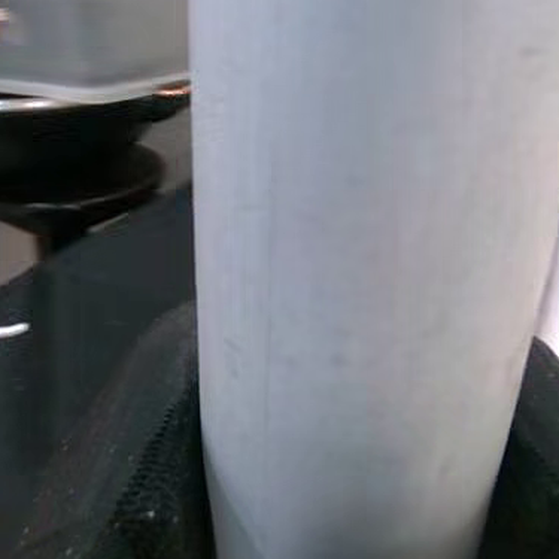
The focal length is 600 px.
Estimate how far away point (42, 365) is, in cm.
31.9
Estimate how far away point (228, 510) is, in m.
0.065
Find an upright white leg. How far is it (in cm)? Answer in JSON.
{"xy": [383, 246], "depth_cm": 5.1}
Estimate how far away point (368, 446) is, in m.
0.056
